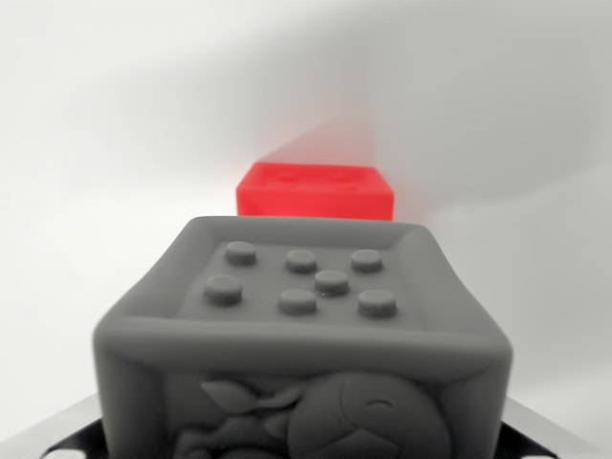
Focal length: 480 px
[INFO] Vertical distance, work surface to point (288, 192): 0.050m
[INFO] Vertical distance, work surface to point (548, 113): 0.000m
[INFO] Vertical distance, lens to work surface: 0.213m
